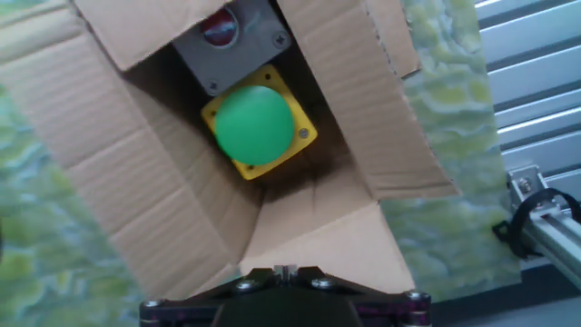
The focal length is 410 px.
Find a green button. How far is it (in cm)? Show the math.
Position in the image: (255, 123)
Edges: (214, 125), (293, 125)
Apparent span = 293 − 214 = 79 px
Physical span ≈ 5.8 cm
Distance = focal length × physical span ÷ apparent span = 410 × 5.8 ÷ 79 = 30.1 cm
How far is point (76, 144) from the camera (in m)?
0.236
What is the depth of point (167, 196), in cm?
26.1
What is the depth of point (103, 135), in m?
0.242
